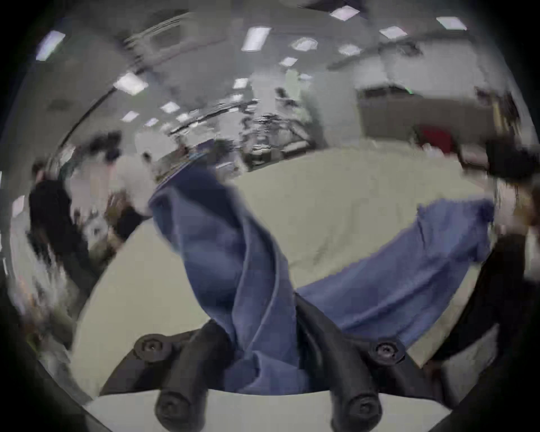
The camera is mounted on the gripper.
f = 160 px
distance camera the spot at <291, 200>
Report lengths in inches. That's 20.2in.
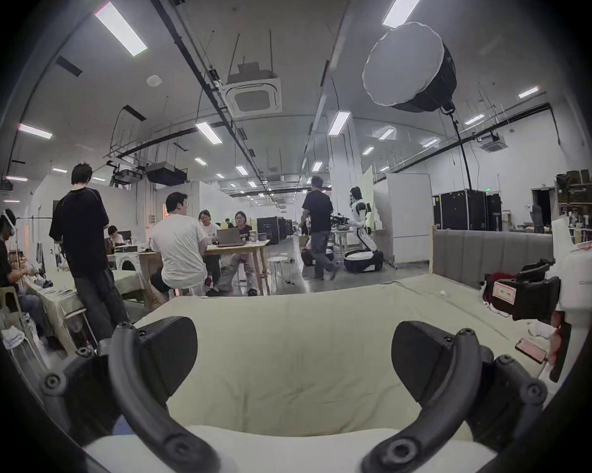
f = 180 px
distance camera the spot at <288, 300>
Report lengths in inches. That's 41.3in.
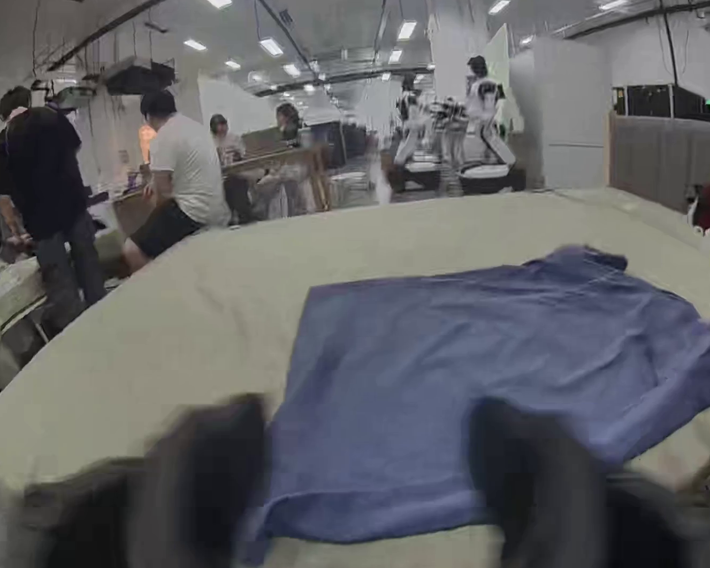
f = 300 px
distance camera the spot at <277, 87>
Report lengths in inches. That's 274.7in.
